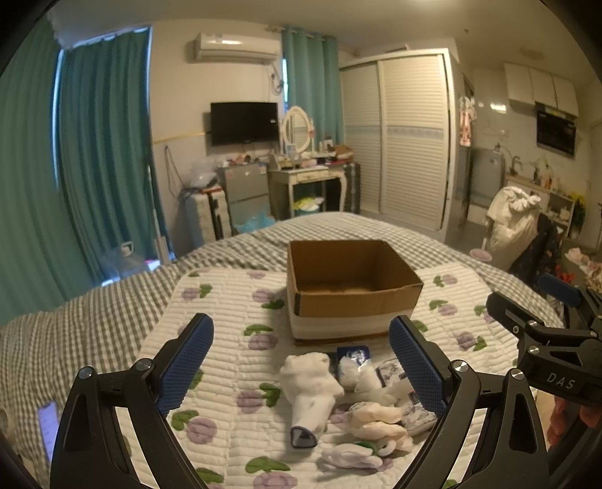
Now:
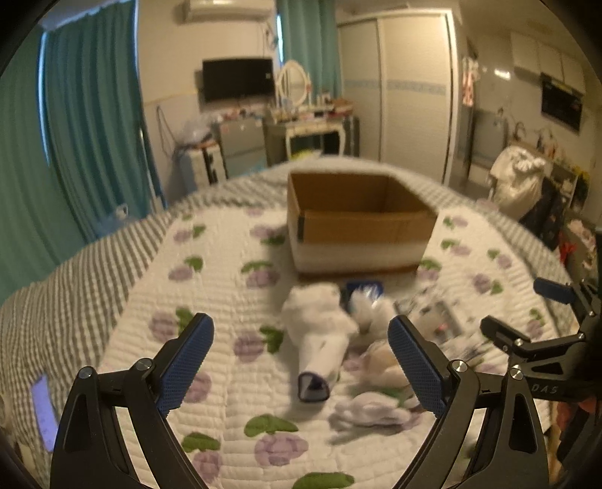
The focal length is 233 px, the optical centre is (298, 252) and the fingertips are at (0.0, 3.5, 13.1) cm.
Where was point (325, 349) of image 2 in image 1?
[313, 408]
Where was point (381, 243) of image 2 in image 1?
[368, 314]
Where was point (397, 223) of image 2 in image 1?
[383, 295]
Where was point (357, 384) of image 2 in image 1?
[341, 434]
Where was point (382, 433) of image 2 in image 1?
[358, 474]
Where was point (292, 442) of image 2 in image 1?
[285, 478]
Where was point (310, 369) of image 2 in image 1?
[301, 424]
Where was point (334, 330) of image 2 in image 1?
[322, 392]
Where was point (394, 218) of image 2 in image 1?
[380, 291]
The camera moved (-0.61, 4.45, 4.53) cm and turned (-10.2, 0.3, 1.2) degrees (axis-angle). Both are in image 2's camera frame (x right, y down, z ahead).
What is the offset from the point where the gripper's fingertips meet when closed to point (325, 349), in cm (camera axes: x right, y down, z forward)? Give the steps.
Same point in image 1: (313, 408)
Lens distortion: too large to triangulate
Depth ≈ 21.0 cm
Right of the camera ≈ 2.6 cm
Down from the camera ≈ 9.3 cm
Offset = (right, down, depth) − fingertips = (2.6, 9.3, 21.0) − (0.0, 3.5, 13.1) = (2.6, 5.8, 7.9) cm
Between the fingers? no
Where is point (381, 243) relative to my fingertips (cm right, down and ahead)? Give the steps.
Same point in image 1: (368, 314)
Lens distortion: too large to triangulate
Depth ≈ 30.8 cm
Right of the camera ≈ 11.5 cm
Down from the camera ≈ -1.3 cm
Offset = (right, down, depth) − fingertips = (11.5, -1.3, 30.8) − (0.0, 3.5, 13.1) = (11.5, -4.8, 17.7) cm
Between the fingers? no
